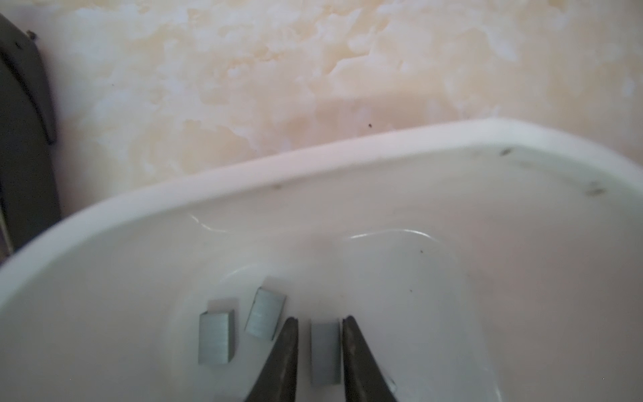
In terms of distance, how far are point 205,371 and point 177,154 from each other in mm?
95

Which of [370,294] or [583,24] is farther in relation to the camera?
[583,24]

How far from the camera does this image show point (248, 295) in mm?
103

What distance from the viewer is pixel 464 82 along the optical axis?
12.5 centimetres

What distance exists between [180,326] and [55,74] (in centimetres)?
13.9

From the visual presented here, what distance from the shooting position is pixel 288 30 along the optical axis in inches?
4.98

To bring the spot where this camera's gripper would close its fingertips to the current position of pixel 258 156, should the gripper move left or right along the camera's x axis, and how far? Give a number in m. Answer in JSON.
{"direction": "left", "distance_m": 0.030}

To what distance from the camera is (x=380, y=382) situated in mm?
62

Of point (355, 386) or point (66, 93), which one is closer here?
point (355, 386)

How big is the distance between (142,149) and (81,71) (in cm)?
5.4

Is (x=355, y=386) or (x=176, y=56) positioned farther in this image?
(x=176, y=56)

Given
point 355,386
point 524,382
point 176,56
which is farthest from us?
point 176,56

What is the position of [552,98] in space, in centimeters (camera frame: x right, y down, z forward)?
(12.9, -5.3, 12.5)

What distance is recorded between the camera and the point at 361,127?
118mm

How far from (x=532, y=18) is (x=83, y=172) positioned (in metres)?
0.258

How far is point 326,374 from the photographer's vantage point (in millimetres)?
95

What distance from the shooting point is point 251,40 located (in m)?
0.125

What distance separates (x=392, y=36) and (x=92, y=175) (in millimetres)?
171

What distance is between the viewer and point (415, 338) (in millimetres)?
100

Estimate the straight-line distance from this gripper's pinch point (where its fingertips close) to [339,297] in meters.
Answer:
0.016

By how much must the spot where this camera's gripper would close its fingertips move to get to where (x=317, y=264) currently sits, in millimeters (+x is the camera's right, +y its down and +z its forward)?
(0, -22, 12)

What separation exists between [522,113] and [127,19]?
222mm

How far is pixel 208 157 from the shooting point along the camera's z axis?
0.113 m

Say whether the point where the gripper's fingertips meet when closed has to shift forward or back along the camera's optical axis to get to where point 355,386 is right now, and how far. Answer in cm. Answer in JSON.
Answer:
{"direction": "back", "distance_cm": 3.0}

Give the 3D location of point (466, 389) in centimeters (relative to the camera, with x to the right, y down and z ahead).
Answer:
(6.4, 7.7, 9.7)

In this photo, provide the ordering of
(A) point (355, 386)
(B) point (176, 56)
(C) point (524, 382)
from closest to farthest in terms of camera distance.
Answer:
(A) point (355, 386)
(C) point (524, 382)
(B) point (176, 56)

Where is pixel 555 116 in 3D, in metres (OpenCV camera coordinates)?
(0.129, -0.043, 0.123)
